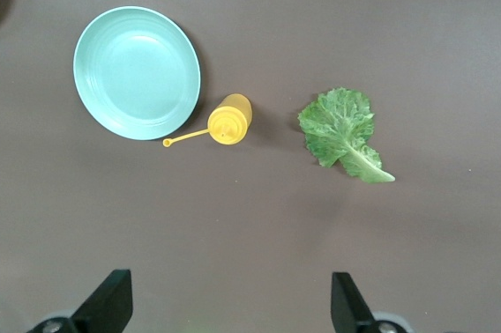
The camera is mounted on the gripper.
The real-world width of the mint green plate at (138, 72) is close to 7.8 inches.
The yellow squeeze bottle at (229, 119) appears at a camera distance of 15.8 inches.
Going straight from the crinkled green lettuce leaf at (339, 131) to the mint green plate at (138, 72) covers 12.9 inches.
